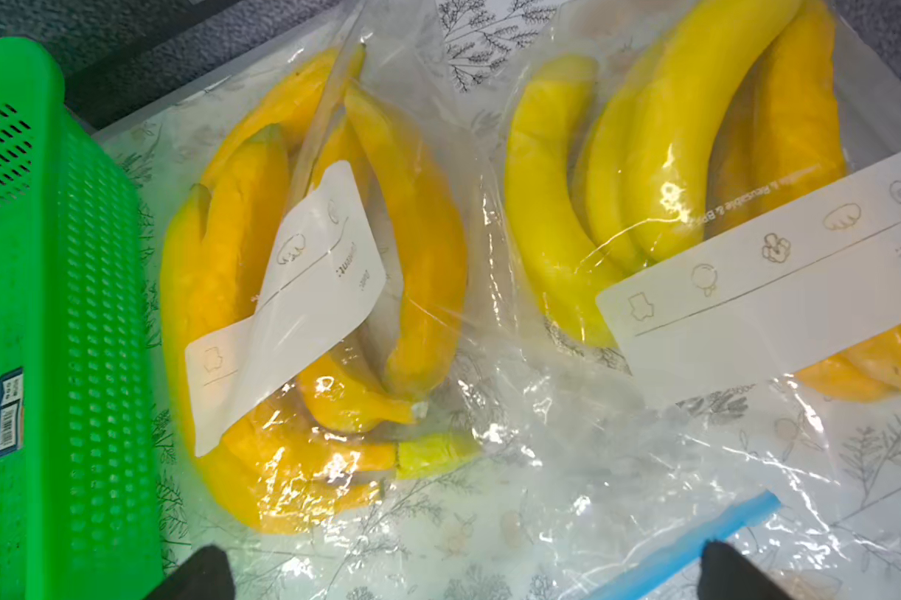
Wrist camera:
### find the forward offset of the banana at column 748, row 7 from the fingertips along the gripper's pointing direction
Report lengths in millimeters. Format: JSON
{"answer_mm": 174}

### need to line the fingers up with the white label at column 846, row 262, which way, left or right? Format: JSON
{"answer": "right"}

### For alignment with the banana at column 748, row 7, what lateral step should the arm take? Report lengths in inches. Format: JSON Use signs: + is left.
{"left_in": -4.7}

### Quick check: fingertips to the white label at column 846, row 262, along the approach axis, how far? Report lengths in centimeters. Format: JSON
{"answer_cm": 10.8}

